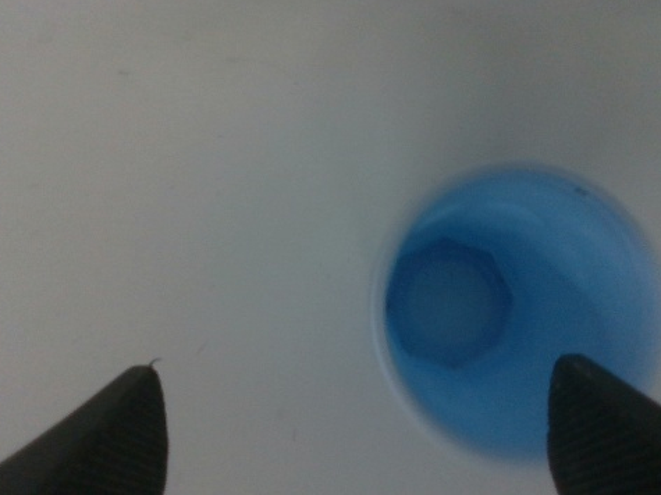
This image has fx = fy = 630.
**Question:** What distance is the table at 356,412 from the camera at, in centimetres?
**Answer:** 22.5 centimetres

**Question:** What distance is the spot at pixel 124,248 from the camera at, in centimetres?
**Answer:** 22.6 centimetres

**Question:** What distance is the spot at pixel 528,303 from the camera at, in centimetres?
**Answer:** 21.8 centimetres

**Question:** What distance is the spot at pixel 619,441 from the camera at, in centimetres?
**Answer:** 9.1 centimetres

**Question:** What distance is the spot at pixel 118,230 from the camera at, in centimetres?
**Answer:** 22.6 centimetres

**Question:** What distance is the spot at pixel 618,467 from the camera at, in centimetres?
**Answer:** 9.2 centimetres

